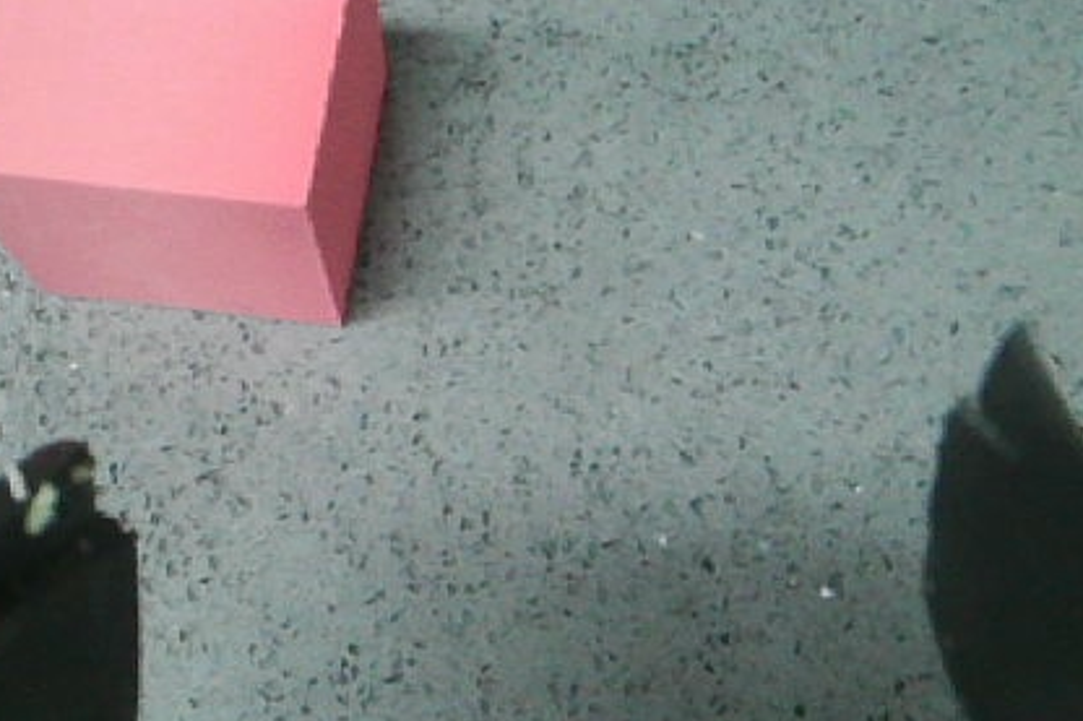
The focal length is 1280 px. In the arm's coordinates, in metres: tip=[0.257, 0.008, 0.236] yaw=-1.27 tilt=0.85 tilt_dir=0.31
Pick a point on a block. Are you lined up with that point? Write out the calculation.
Block: at (160, 139)
Spot straight below the gripper: (539, 697)
Error right in the picture ≈ -0.060 m
Error up in the picture ≈ 0.078 m
Picture right, in the arm's axes = (cos(yaw), sin(yaw)) = (cos(-1.27), sin(-1.27)) = (0.296, -0.955)
Picture up, in the arm's axes = (-sin(yaw), cos(yaw)) = (0.955, 0.296)
Move = error right × picture right + error up × picture up = -0.060 × (0.296, -0.955) + 0.078 × (0.955, 0.296) = (0.057, 0.080) m
New position = tip + move = (0.257, 0.008) + (0.057, 0.080) = (0.314, 0.088) m
Length of the move = √(0.057² + 0.080²) = 0.098 m
Lined up (within 0.02 m)? 0.098 ≥ 0.02, so no
